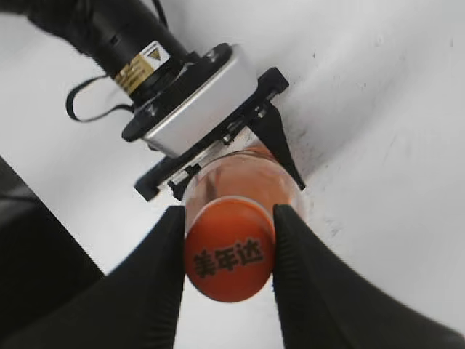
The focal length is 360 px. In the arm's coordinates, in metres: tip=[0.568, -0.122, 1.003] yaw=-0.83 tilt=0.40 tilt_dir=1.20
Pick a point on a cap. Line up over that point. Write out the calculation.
Cap: at (228, 259)
Spot straight below the gripper: (230, 236)
Offset right in the picture ≈ 0.003 m
Offset up in the picture ≈ -0.001 m
Picture right, in the arm's axes = (cos(yaw), sin(yaw)) = (cos(-0.83), sin(-0.83)) = (0.675, -0.738)
Picture up, in the arm's axes = (-sin(yaw), cos(yaw)) = (0.738, 0.675)
Move = offset right · picture right + offset up · picture up = 0.003 · (0.675, -0.738) + (-0.001) · (0.738, 0.675) = (0.001, -0.003) m
New position = tip + move = (0.568, -0.122) + (0.001, -0.003) = (0.569, -0.125) m
Distance to move = √(0.001² + (-0.003)²) = 0.003 m
Already lined up (within 0.02 m)? 0.003 < 0.02, so yes
